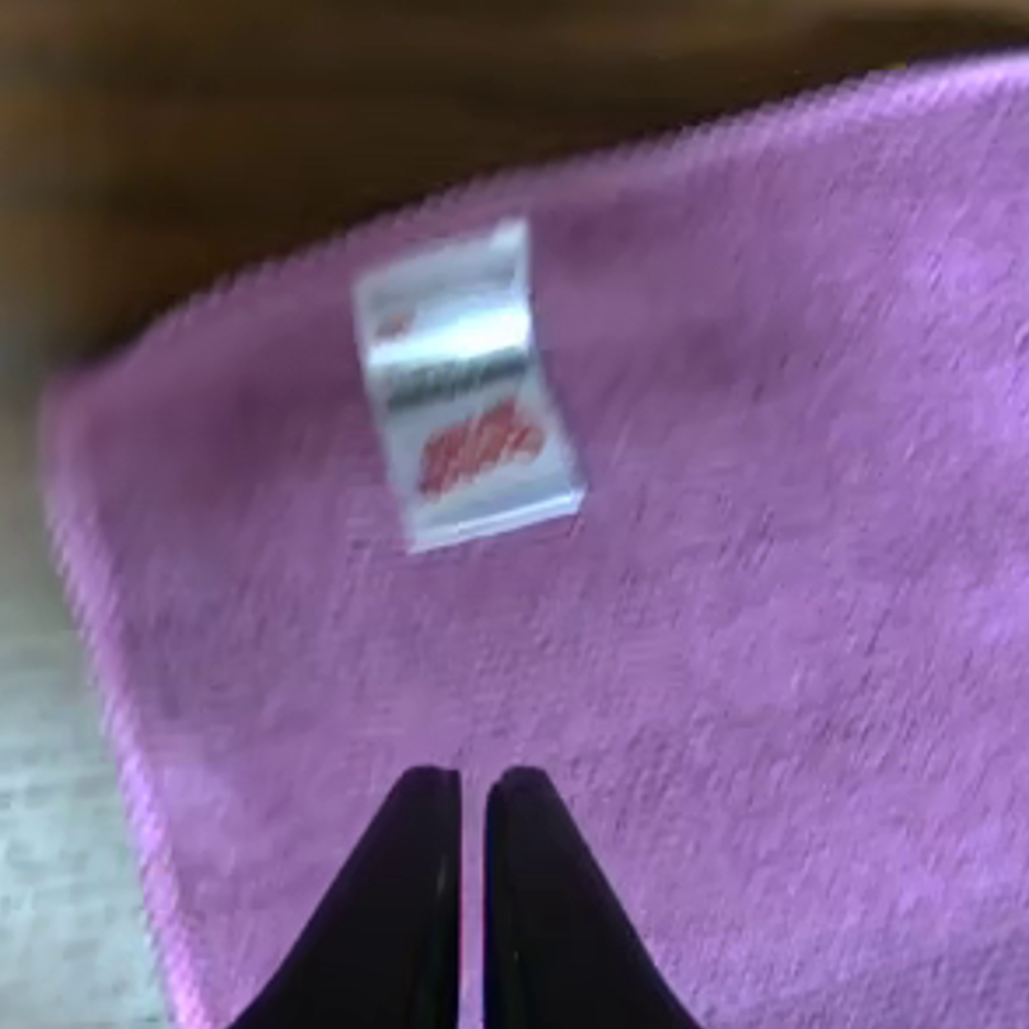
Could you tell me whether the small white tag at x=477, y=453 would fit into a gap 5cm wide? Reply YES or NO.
YES.

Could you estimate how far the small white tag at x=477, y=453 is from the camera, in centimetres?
Around 14.0cm.

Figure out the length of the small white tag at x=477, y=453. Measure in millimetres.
Around 36mm.

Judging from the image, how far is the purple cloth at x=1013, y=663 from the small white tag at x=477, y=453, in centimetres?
Around 8.4cm.

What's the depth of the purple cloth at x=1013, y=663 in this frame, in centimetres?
Around 16.1cm.

